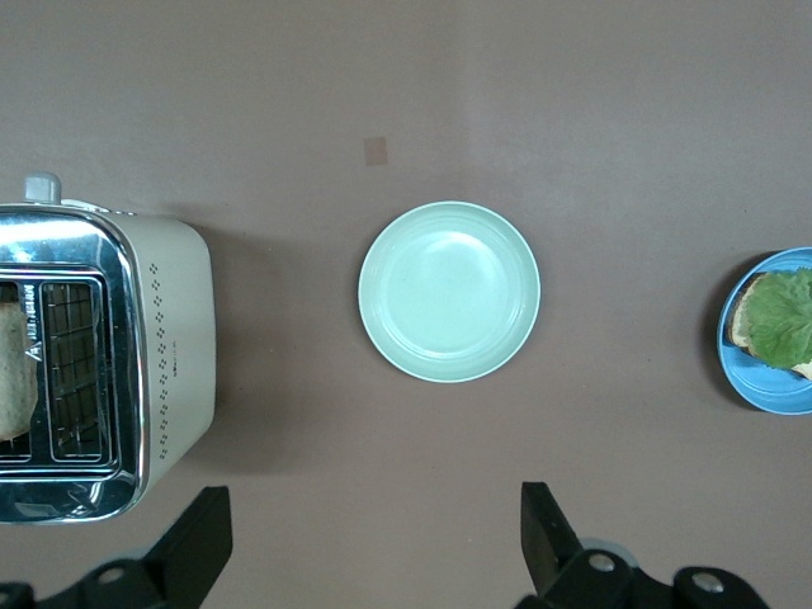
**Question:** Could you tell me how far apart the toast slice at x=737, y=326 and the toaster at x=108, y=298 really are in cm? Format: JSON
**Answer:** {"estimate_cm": 63}

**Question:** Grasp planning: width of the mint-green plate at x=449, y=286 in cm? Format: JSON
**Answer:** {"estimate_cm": 20}

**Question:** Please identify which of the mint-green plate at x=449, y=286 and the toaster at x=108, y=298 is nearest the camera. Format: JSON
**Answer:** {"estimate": "toaster"}

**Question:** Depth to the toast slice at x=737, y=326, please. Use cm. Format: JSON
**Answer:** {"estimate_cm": 56}

